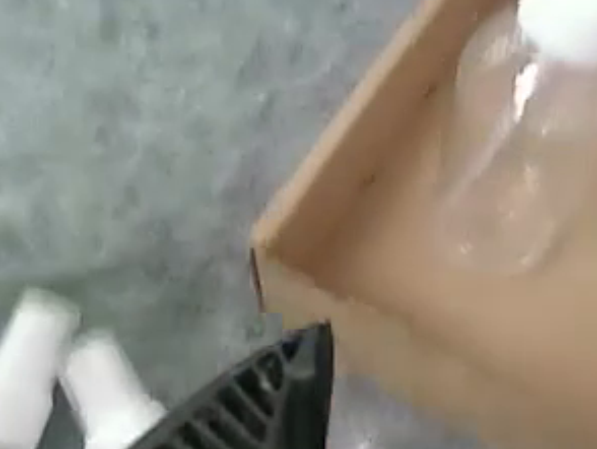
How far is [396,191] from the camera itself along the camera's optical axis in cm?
28.9

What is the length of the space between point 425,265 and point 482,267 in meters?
0.02

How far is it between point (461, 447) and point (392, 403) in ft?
0.07

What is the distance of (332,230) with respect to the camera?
276 mm

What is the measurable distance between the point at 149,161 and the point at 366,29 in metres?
0.09

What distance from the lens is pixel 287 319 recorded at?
0.27 metres

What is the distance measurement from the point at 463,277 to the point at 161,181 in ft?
0.33

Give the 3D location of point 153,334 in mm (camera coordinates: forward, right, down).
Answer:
(274, -41, 31)

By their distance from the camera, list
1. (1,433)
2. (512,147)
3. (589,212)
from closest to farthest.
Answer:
(512,147)
(1,433)
(589,212)

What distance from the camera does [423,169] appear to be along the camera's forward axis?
293 millimetres

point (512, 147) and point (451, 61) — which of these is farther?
point (451, 61)

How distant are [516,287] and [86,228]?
0.13 meters

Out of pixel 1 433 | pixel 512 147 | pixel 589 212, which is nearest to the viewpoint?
pixel 512 147

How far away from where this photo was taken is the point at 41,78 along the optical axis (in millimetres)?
315

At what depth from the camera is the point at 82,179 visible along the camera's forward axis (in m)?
0.30

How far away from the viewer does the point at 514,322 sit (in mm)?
269

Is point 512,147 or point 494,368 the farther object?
point 494,368

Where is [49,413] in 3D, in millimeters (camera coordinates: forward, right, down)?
(261, -66, 50)

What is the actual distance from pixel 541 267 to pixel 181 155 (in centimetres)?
11.9

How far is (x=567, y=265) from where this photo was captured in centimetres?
27.6

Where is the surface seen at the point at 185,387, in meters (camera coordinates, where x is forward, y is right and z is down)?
(0.266, -0.031, 0.045)

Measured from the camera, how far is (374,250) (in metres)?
0.28

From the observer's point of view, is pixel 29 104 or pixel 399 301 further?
pixel 29 104
